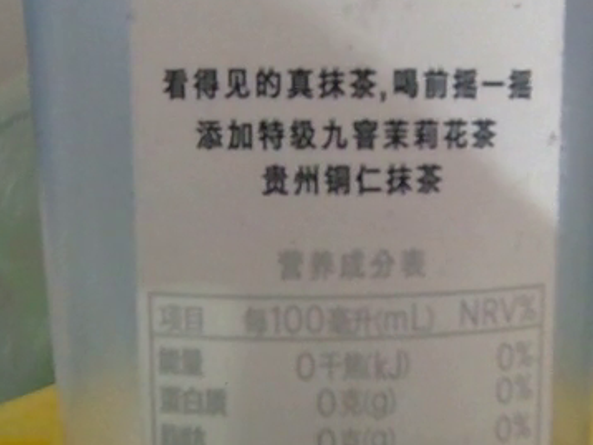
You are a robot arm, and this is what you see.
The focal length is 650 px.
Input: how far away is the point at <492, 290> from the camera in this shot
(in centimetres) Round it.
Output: 5 centimetres
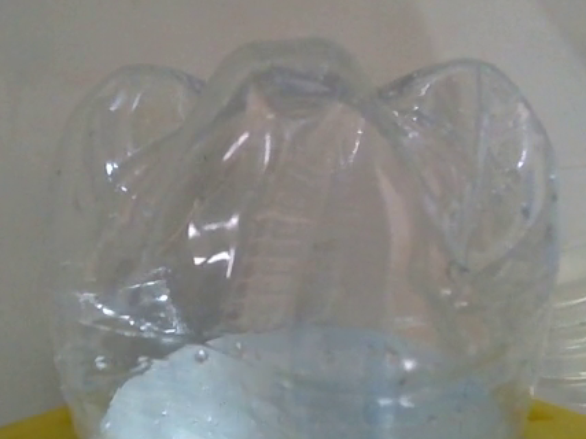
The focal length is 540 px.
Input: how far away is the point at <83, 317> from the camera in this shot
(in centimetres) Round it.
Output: 11 centimetres
